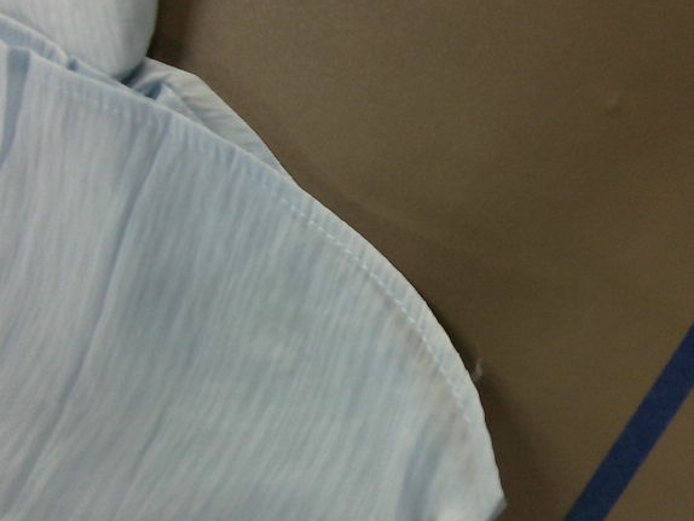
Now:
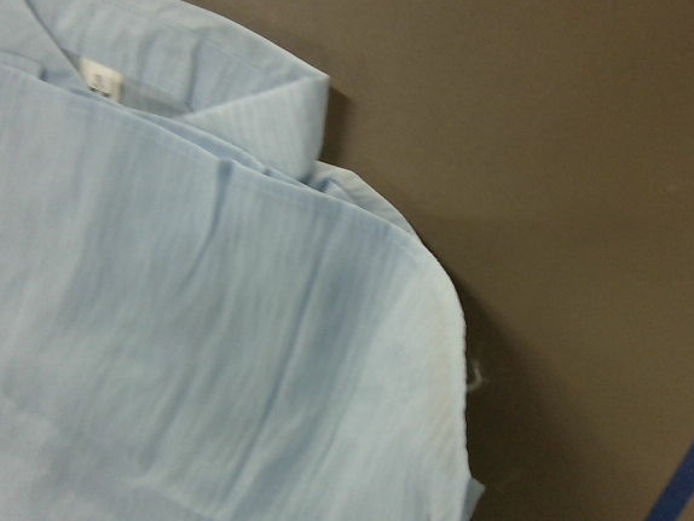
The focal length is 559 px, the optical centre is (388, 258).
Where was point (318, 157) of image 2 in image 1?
[148, 51]
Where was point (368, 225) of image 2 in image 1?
[207, 146]
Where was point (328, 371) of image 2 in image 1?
[147, 341]
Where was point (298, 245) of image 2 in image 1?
[112, 169]
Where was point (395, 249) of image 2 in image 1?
[245, 181]
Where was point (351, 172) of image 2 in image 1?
[195, 76]
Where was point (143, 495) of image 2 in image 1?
out of view
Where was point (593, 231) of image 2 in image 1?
[502, 168]
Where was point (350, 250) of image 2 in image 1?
[182, 179]
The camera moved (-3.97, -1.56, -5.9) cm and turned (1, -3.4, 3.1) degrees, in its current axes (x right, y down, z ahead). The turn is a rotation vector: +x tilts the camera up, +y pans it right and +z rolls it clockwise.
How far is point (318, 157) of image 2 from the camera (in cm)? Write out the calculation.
In image 1: (148, 51)
Lens distortion: small
Without the rotation = (148, 51) rotated by (-1, 3.4, -3.1) degrees = (177, 79)
Parallax in x = 177 - 318 = -141 px
Pixels from centre = 177 - 388 = -211 px
Depth = (focal length × move right - pixels from centre × move ahead) / parallax = (559 × (-3.97) - (-211) × (-5.9)) / (-141) = (-2219.23 - 1244.9) / (-141) = -3464.13 / (-141) = 24.6 cm
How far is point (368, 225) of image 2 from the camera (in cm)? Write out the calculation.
In image 1: (207, 146)
Lens distortion: small
Without the rotation = (207, 146) rotated by (-1, 3.4, -3.1) degrees = (238, 167)
Parallax in x = 238 - 368 = -130 px
Pixels from centre = 238 - 388 = -150 px
Depth = (focal length × move right - pixels from centre × move ahead) / parallax = (559 × (-3.97) - (-150) × (-5.9)) / (-130) = (-2219.23 - 885) / (-130) = -3104.23 / (-130) = 23.9 cm
